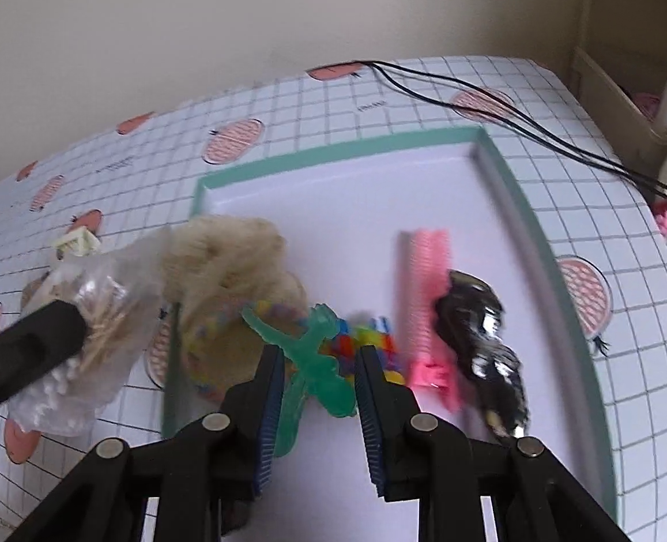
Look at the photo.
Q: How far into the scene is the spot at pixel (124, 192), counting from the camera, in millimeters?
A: 332 millimeters.
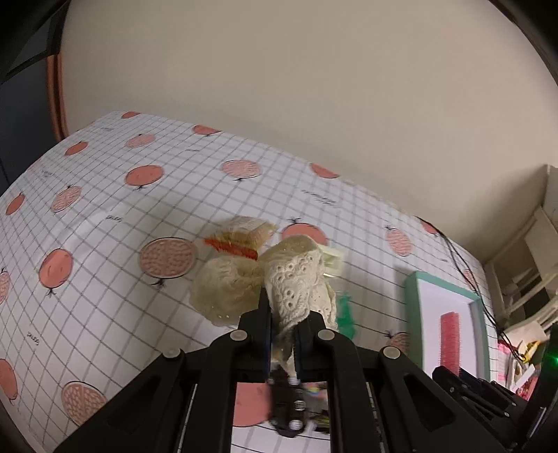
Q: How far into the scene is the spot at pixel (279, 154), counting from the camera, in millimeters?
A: 430 millimeters.
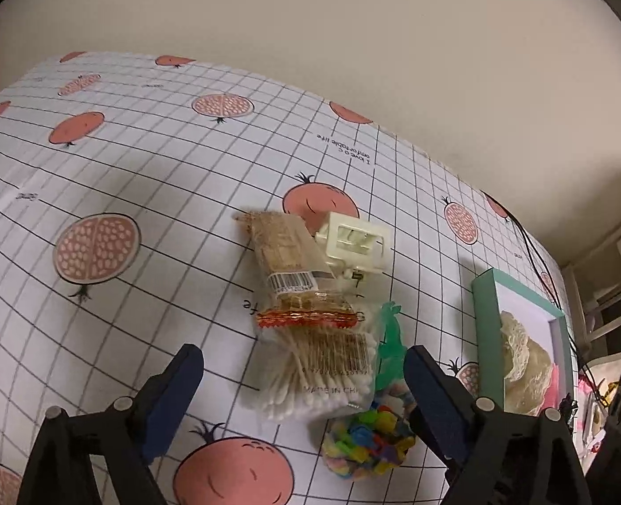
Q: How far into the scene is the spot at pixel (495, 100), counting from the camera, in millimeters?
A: 304 millimeters.
